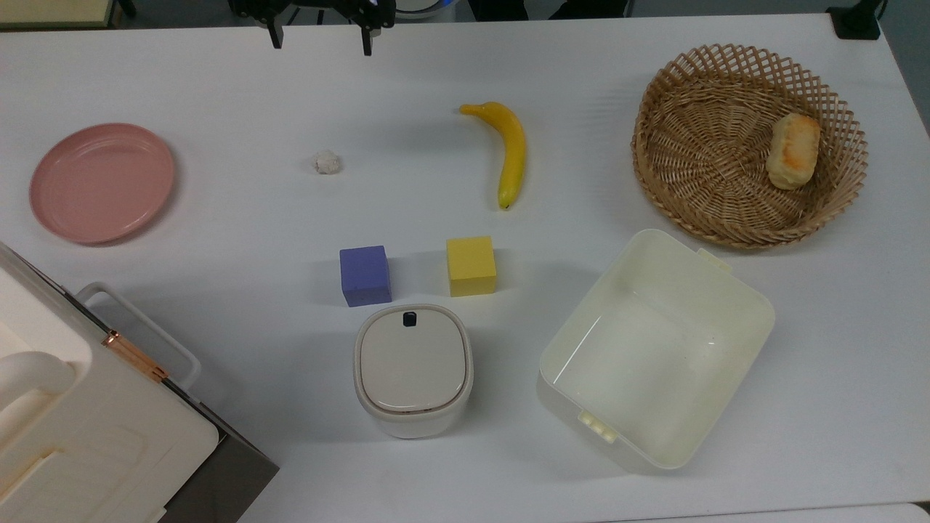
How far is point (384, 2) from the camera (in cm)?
60.2
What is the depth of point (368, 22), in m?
0.626
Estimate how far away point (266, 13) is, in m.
0.622
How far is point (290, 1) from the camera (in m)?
0.600
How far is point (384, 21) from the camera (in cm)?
62.4
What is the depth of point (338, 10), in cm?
60.7
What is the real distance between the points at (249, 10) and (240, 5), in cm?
0.9
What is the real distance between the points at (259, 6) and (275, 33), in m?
0.031
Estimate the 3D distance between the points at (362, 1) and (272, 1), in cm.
8.4
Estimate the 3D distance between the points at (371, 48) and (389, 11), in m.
0.062
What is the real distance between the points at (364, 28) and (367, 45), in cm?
2.4
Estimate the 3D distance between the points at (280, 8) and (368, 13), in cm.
8.3
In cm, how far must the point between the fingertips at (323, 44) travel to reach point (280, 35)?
4.4
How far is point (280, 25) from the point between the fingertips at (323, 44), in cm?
4.6
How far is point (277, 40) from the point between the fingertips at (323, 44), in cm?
4.7
